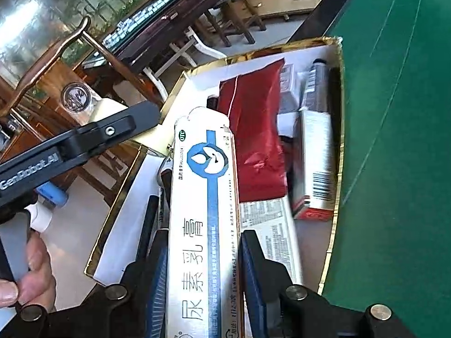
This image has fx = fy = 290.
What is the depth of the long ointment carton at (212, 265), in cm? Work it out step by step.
Physical size ≈ 2.7 cm
Opposite edges: (168, 265), (239, 265)
Size in the image = 239 - 168 = 71 px
Distance = focal length · physical size / size in the image = 290 · 2.7 / 71 = 11.0 cm
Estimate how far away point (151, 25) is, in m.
1.37
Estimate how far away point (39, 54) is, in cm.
226.8
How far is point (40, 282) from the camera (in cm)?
15.4
